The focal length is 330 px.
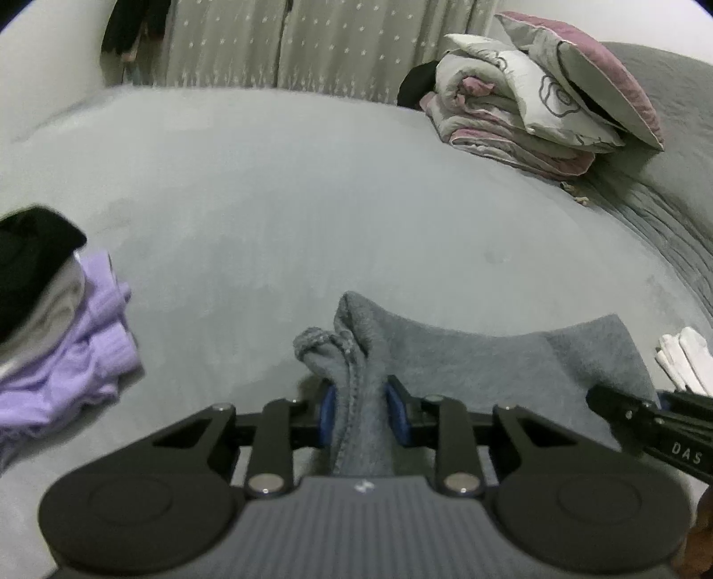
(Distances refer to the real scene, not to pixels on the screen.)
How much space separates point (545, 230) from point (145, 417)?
0.573 meters

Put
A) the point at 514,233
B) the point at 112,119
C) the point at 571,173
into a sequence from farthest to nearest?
the point at 571,173, the point at 112,119, the point at 514,233

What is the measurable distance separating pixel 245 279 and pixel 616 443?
29.5 cm

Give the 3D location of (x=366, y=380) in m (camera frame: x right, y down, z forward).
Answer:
(0.001, 0.033, 0.147)

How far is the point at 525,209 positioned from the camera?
53.7 cm

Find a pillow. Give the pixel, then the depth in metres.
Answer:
[535,103], 0.658 metres

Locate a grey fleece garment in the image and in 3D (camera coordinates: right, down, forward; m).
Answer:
[468,352], at (0.065, 0.027, 0.198)

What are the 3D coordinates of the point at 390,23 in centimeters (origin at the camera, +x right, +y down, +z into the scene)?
(18.1, -194.6, 163.9)

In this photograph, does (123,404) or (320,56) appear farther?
(320,56)

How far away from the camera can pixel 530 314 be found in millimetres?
297

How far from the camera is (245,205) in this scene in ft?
1.113

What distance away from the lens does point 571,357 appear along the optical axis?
199 mm

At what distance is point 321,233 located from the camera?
325 mm

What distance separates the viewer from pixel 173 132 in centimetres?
52.4

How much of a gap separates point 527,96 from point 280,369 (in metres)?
0.897

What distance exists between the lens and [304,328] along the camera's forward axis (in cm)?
22.5

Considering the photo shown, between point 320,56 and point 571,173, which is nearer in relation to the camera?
point 571,173

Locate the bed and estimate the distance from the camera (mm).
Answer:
[312,201], 377 mm

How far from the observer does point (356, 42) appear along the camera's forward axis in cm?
172.7

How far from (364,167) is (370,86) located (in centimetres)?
197.0
